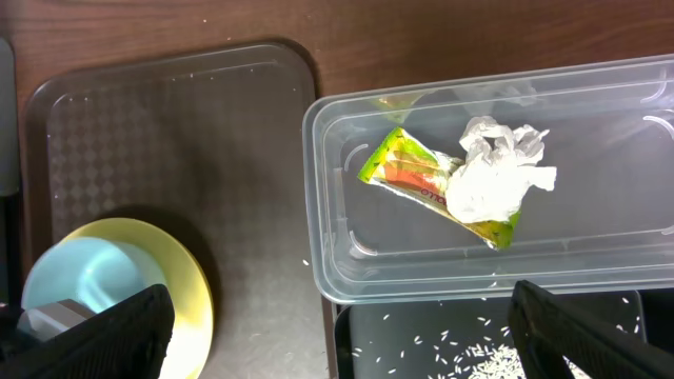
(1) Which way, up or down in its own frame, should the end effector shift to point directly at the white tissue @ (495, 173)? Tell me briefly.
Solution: Move down.
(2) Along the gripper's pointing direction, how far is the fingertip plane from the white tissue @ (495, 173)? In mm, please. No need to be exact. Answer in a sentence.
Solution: The forward distance from the fingertips along the approach axis to the white tissue @ (495, 173) is 168 mm.
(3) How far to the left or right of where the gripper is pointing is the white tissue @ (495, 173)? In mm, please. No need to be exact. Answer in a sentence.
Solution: To be in line with the white tissue @ (495, 173), the fingertips should slide 121 mm right.
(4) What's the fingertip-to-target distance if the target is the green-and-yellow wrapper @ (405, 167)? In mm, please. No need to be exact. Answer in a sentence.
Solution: The Euclidean distance from the gripper fingertips to the green-and-yellow wrapper @ (405, 167) is 205 mm.
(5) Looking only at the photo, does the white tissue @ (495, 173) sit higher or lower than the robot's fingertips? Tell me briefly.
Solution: In the photo, the white tissue @ (495, 173) appears higher than the robot's fingertips.
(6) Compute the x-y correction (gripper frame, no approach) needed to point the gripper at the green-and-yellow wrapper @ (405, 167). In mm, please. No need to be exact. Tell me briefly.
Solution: Shift 58 mm right and 31 mm down.
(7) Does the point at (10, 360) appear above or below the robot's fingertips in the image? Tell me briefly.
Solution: In the image, the point at (10, 360) is below the robot's fingertips.
